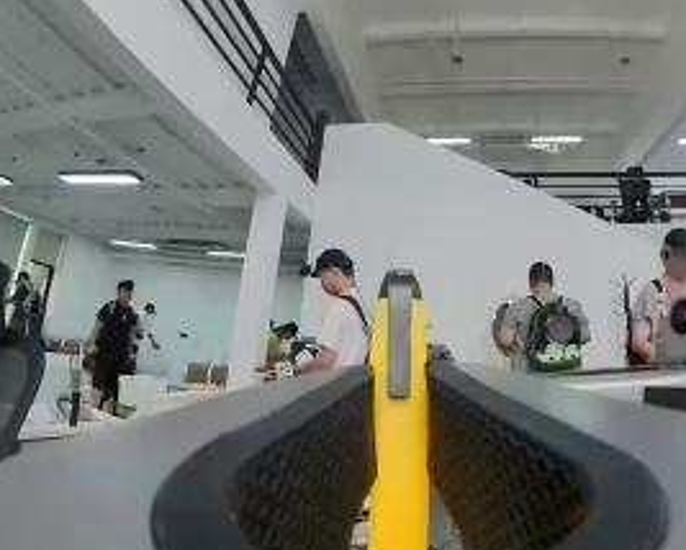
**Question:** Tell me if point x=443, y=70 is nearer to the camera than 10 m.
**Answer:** yes

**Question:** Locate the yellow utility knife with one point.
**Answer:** x=394, y=476

